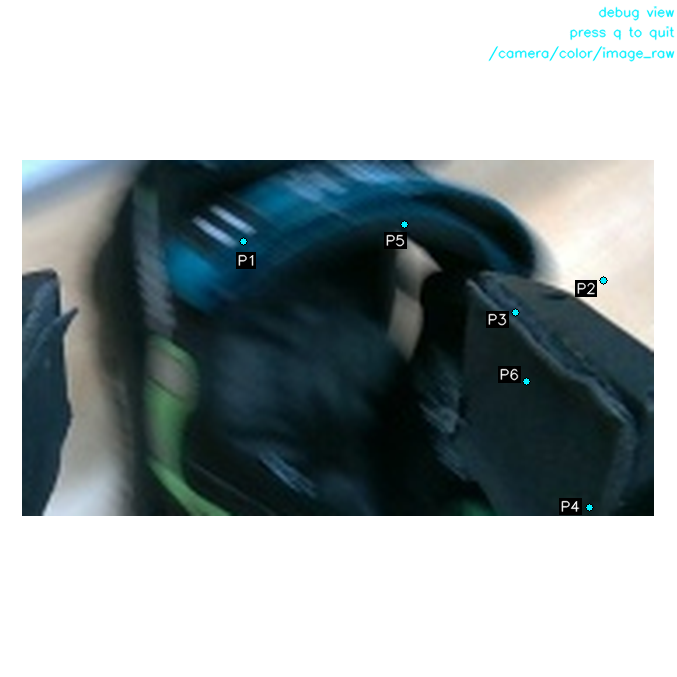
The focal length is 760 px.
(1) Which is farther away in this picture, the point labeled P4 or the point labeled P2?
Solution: the point labeled P2
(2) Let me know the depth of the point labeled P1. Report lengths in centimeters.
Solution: 15.2 cm
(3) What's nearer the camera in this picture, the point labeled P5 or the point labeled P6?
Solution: the point labeled P6
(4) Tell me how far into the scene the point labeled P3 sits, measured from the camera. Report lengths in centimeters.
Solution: 10.1 cm
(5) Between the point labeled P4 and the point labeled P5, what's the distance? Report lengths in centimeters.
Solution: 8.5 cm
